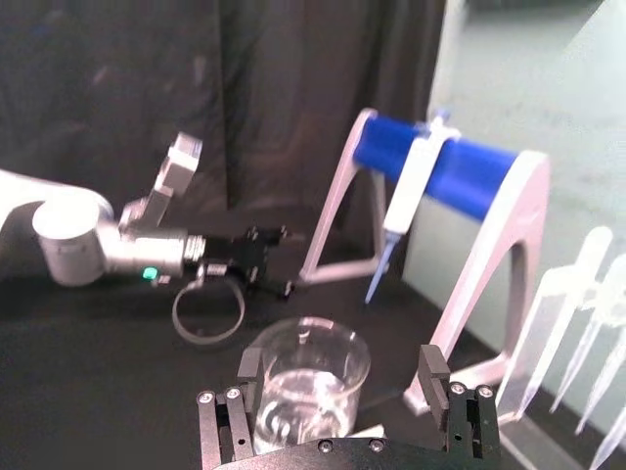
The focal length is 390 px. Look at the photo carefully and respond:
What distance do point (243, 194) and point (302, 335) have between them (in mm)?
619

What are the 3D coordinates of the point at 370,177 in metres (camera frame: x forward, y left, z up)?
(0.609, -0.091, 0.092)

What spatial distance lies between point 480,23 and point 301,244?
1.945 feet

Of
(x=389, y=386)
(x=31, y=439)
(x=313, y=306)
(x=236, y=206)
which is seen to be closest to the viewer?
(x=31, y=439)

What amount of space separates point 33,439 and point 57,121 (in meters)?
0.566

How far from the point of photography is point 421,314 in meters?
0.583

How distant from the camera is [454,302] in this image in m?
0.380

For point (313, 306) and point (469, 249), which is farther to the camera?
point (469, 249)

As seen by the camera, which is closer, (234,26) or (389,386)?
(389,386)

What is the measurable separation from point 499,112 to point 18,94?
0.901 metres

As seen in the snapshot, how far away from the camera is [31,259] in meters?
0.614

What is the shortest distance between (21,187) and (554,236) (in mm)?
828

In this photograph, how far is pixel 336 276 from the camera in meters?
0.657

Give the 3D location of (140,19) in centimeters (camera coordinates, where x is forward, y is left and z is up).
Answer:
(67.8, 30.5, 38.5)

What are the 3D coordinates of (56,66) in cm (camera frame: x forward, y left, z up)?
(66.1, 44.4, 29.4)

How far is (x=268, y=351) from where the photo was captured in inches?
12.80

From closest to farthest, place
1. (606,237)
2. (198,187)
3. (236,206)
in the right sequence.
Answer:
(606,237) → (198,187) → (236,206)

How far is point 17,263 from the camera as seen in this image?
59.9cm

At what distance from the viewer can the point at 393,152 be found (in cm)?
49.6

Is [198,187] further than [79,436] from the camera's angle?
Yes

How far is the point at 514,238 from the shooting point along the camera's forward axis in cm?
35.6

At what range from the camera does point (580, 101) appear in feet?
2.138

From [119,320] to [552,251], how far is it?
74.2cm
